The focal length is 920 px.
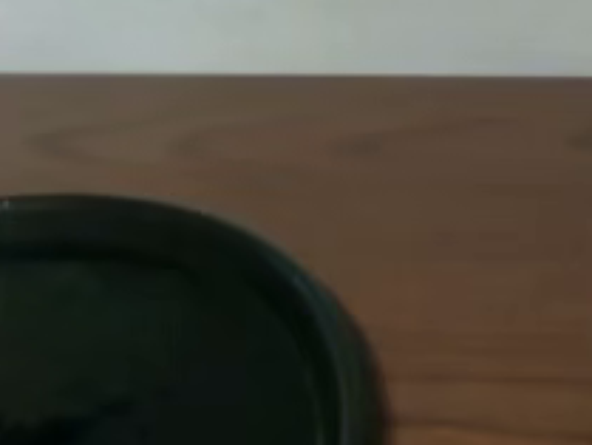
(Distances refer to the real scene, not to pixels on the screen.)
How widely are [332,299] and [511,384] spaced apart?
0.083 meters

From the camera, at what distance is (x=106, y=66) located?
0.680 meters

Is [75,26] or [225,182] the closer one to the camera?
[225,182]

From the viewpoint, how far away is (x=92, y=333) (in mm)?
418

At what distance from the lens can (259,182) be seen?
525mm

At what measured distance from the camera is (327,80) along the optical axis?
64.0 cm

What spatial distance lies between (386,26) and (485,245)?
0.221 meters

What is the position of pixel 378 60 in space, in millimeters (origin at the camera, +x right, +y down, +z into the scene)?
(57, -110, 624)

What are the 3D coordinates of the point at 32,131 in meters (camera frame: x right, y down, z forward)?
(-0.162, -0.058, 0.616)

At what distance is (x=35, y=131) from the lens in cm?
61.5

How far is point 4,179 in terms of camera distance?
0.561 metres

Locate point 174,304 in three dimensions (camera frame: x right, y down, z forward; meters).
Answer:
(-0.052, 0.036, 0.428)

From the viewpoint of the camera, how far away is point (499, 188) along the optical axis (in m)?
0.487

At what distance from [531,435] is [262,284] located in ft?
0.460

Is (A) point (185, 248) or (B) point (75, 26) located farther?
(B) point (75, 26)

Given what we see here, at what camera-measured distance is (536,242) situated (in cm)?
44.0

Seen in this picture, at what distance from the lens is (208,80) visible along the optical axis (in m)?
0.661

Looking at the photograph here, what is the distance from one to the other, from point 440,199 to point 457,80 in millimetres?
158

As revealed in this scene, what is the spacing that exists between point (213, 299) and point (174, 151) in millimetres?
167

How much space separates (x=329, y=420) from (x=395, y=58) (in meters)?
0.341
